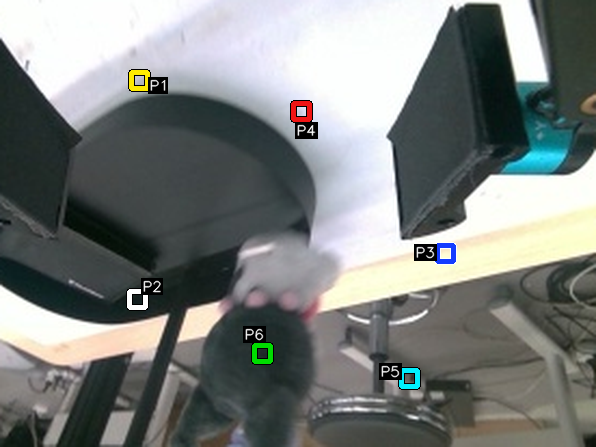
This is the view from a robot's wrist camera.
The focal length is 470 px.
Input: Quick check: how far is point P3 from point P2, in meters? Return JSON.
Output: {"estimate_m": 0.26}
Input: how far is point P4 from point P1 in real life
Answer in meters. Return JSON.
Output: {"estimate_m": 0.09}
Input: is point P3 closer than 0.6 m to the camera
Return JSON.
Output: {"estimate": true}
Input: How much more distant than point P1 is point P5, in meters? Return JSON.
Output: {"estimate_m": 1.67}
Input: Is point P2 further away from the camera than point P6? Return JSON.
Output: {"estimate": true}
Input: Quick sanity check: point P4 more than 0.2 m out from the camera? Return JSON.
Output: {"estimate": true}
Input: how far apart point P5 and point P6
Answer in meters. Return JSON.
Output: {"estimate_m": 1.83}
